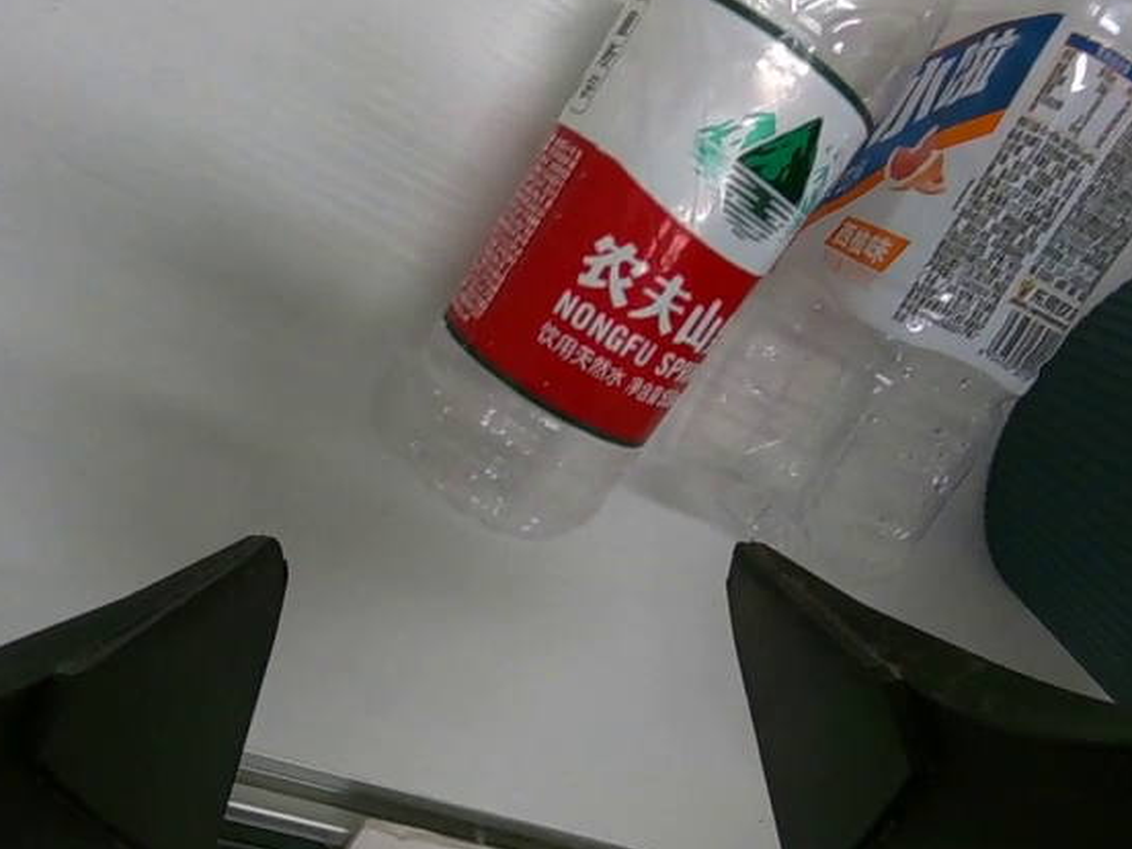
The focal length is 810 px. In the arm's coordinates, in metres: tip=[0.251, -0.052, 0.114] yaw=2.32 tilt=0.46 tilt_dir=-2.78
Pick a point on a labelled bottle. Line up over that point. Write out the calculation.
Labelled bottle: pixel (735, 89)
Spot straight below the gripper: (467, 433)
Gap right in the image ≈ 0.053 m
Gap up in the image ≈ 0.078 m
Image right, in the arm's axes = (cos(yaw), sin(yaw)) = (cos(2.32), sin(2.32)) = (-0.681, 0.732)
Image up, in the arm's axes = (-sin(yaw), cos(yaw)) = (-0.732, -0.681)
Move = gap right × image right + gap up × image up = 0.053 × (-0.681, 0.732) + 0.078 × (-0.732, -0.681) = (-0.093, -0.014) m
New position = tip + move = (0.251, -0.052) + (-0.093, -0.014) = (0.158, -0.066) m
Distance to move = √((-0.093)² + (-0.014)²) = 0.094 m
Lined up before moving (within 0.02 m)? 0.094 ≥ 0.02, so no
